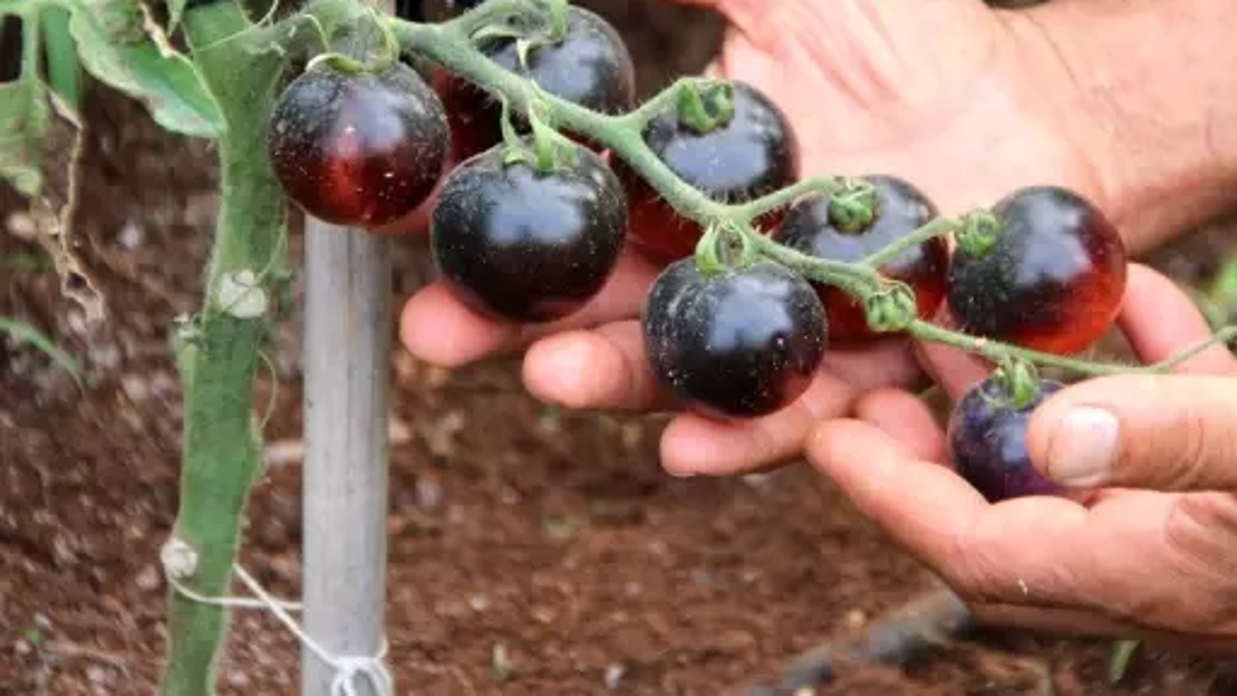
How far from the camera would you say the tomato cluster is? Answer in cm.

81.0cm

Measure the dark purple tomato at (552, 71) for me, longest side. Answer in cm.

4.5cm

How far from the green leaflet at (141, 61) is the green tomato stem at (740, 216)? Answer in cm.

14.4cm

